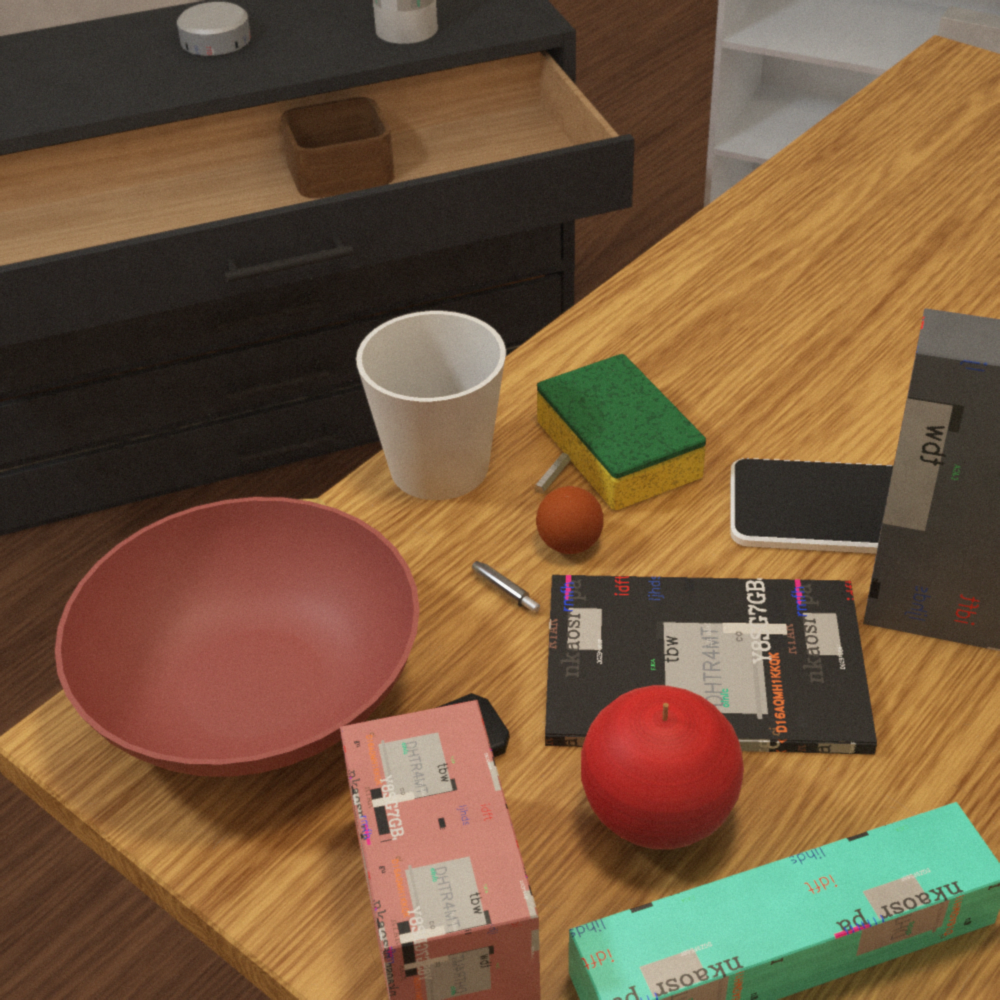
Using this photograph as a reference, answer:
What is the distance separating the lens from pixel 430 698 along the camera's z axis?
81.0 cm

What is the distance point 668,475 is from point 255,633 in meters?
0.266

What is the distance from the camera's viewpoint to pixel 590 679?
0.804m

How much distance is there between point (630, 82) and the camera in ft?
9.593

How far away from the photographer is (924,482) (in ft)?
2.497

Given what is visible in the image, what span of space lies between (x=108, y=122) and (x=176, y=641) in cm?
104.1

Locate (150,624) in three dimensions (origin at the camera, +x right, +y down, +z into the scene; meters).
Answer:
(-0.194, 0.069, 0.833)

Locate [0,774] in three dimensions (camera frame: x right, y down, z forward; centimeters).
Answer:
(-57.5, 31.6, 172.8)

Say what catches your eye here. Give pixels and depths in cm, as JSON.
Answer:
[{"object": "cup", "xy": [439, 428], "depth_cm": 87.5}, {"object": "bowl", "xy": [238, 635], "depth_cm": 84.2}]

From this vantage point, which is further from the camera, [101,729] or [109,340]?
[109,340]

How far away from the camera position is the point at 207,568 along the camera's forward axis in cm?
85.4

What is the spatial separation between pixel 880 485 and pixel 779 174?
381 millimetres

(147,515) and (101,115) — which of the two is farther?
(147,515)

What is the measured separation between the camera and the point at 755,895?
0.670 metres

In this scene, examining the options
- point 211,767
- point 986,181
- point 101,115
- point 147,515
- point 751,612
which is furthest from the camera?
point 147,515

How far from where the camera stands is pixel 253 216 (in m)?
1.578

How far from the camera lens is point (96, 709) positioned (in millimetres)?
768

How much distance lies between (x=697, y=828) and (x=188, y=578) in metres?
0.327
